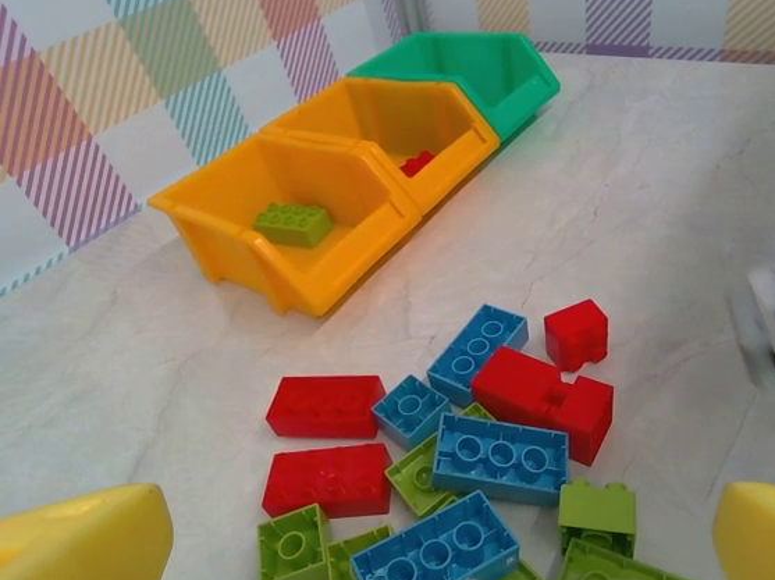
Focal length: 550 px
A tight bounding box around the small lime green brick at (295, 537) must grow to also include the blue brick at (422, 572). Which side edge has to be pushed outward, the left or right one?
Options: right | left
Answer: right
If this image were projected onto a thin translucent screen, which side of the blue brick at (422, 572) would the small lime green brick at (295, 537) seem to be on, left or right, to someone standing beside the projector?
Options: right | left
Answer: left
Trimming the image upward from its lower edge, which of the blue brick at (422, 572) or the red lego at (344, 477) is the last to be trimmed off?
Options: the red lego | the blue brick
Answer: the red lego
